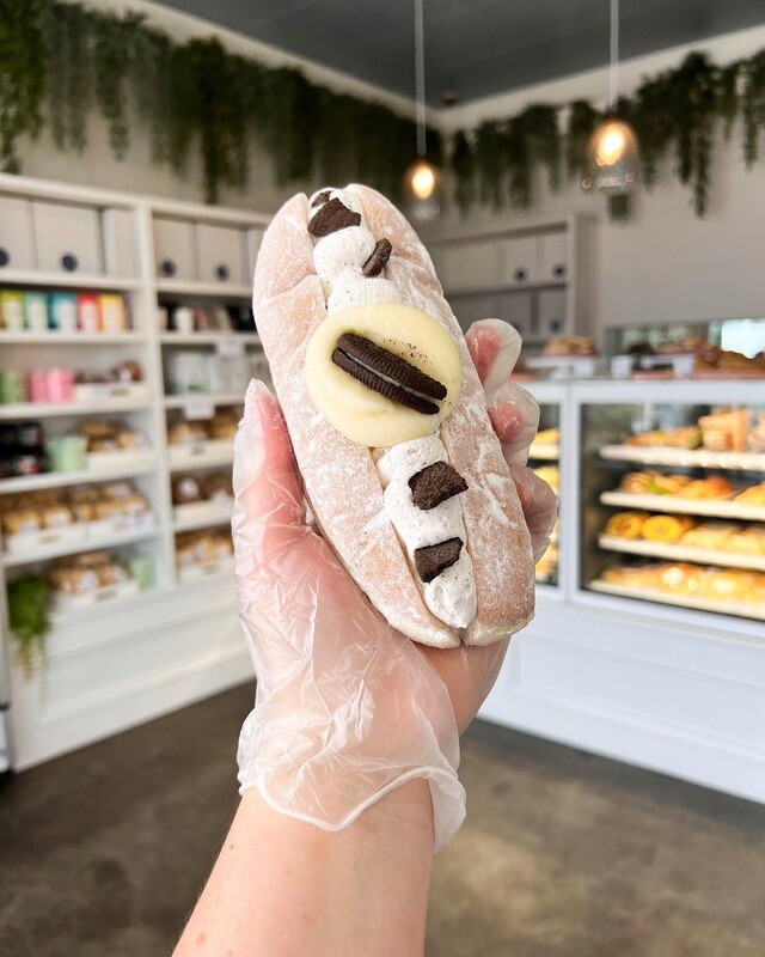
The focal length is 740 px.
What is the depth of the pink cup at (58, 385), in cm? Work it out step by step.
Edge pixels: (58, 368), (58, 403)
True size ≈ 16.0 cm
Size in pixels = 403 - 368 = 35 px
Depth = focal length · true size / size in pixels = 740 · 16.0 / 35 = 338.3 cm
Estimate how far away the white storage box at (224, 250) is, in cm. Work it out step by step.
Edge pixels: (222, 225), (222, 283)
True size ≈ 31.1 cm
Size in pixels = 283 - 225 = 58 px
Depth = focal length · true size / size in pixels = 740 · 31.1 / 58 = 396.8 cm
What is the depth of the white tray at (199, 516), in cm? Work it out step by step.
Edge pixels: (173, 520), (232, 510)
True size ≈ 31.4 cm
Size in pixels = √((232 - 173)² + (520 - 510)²) = 60 px
Depth = focal length · true size / size in pixels = 740 · 31.4 / 60 = 387.3 cm
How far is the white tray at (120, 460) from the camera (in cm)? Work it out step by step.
Edge pixels: (87, 459), (153, 459)
True size ≈ 31.7 cm
Size in pixels = 153 - 87 = 66 px
Depth = focal length · true size / size in pixels = 740 · 31.7 / 66 = 355.4 cm
